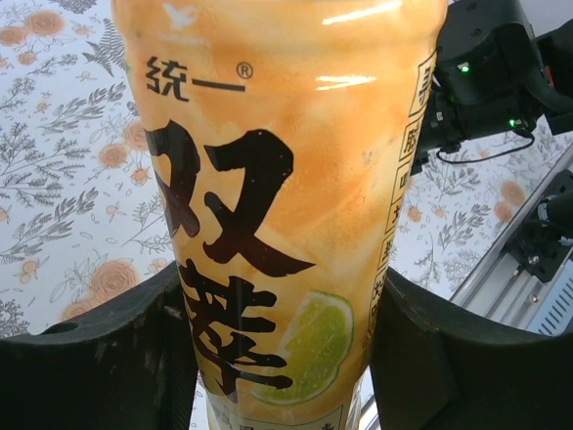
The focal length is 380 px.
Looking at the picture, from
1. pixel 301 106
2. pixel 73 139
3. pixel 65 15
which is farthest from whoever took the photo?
pixel 65 15

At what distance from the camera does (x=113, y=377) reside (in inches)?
2.73

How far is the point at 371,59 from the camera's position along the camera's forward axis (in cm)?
6.1

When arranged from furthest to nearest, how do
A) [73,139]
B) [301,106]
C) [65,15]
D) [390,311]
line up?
[65,15], [73,139], [390,311], [301,106]

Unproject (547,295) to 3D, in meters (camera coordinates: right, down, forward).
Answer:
(0.337, 0.104, 0.500)

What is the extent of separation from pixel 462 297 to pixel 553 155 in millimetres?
318

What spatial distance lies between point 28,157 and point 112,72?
0.143 m

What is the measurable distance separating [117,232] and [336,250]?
359mm

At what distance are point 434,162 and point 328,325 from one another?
1.627ft

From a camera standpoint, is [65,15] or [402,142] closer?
[402,142]

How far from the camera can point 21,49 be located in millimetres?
435

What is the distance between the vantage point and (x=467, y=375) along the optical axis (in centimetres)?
6.3

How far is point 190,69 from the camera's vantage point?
0.200 feet

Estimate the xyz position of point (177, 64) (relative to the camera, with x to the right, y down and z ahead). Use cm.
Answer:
(-1.8, -2.4, 6.1)

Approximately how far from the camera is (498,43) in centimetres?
26.8

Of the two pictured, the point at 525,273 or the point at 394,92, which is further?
the point at 525,273

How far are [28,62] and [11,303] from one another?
0.914 ft

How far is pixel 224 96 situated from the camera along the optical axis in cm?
6.2

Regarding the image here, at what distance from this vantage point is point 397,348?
0.307 feet

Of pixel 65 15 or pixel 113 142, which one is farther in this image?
pixel 65 15

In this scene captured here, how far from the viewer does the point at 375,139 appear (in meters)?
0.069

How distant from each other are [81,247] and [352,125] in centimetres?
37.8

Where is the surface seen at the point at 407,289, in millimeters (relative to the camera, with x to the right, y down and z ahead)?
(33, 20, 104)
